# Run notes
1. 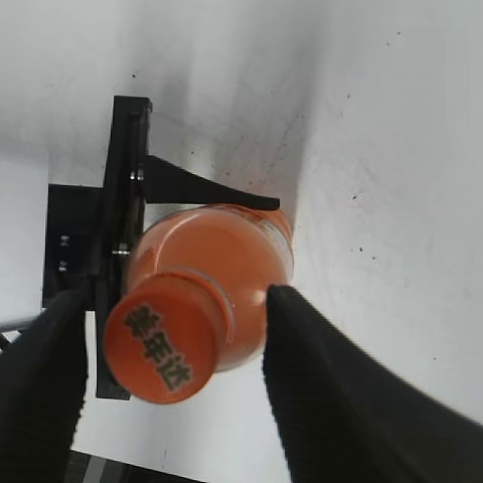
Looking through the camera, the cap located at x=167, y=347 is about twelve centimetres away.
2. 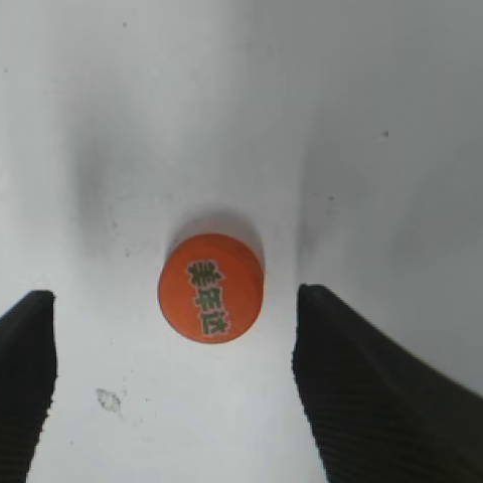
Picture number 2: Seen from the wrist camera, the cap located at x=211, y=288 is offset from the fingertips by one centimetre to the right.
